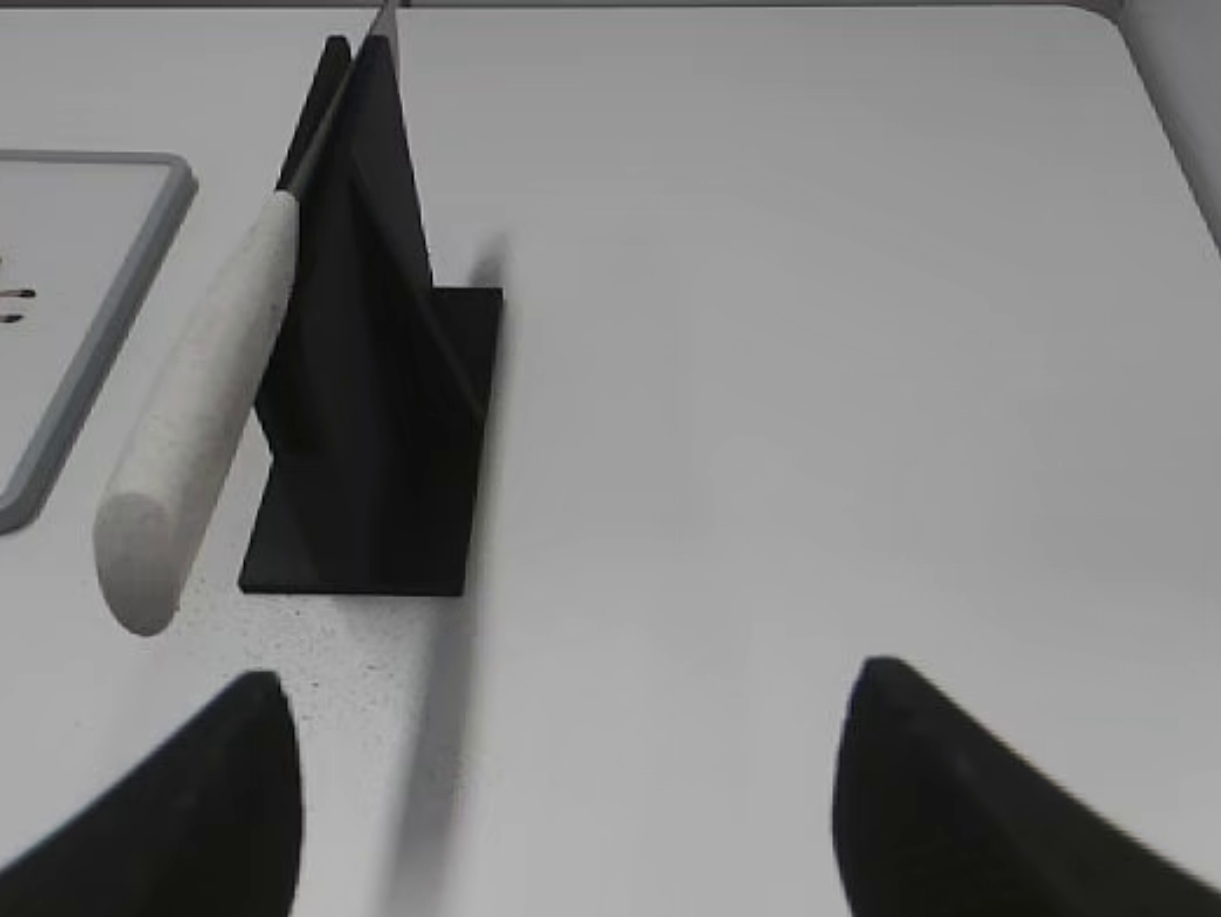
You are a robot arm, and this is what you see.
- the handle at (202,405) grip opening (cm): 2
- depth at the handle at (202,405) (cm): 25
